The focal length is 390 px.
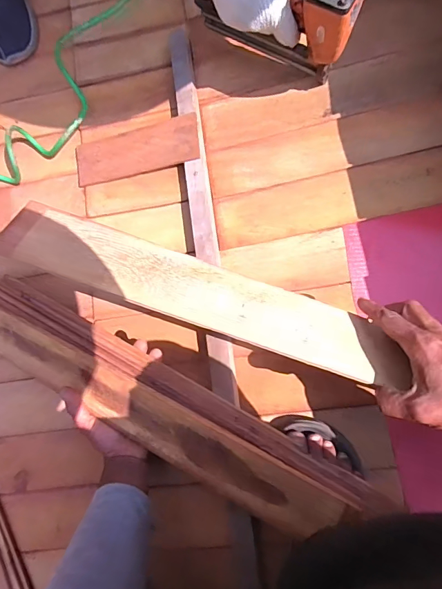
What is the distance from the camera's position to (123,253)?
40.2cm

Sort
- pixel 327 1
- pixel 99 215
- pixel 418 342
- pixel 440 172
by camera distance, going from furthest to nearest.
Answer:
pixel 99 215 → pixel 440 172 → pixel 327 1 → pixel 418 342

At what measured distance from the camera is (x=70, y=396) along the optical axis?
522 mm

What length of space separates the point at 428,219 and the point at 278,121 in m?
0.269

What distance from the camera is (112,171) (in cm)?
63.7

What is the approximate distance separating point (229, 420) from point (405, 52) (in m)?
0.582

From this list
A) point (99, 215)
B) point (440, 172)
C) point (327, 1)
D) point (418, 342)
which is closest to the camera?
point (418, 342)

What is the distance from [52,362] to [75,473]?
0.590 ft

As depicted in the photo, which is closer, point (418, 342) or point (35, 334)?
point (418, 342)

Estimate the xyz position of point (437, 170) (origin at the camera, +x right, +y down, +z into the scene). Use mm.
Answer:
(304, -174, 542)

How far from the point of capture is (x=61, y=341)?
52.6 cm

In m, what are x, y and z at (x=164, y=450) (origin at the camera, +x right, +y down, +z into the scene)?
(-0.069, 0.189, 0.467)

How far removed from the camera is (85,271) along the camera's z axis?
378 mm

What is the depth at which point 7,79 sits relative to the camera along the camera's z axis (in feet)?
2.350

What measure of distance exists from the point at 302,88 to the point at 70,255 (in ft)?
1.493

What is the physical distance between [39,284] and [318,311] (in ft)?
1.429

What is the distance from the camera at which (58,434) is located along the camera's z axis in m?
0.585

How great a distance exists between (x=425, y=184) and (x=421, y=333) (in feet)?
0.933

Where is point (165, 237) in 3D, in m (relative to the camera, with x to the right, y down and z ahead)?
(-0.087, -0.090, 0.606)

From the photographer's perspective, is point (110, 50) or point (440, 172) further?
point (110, 50)

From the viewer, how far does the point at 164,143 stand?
1.976 ft

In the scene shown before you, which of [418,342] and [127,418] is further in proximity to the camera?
[127,418]

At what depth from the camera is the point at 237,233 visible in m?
0.583
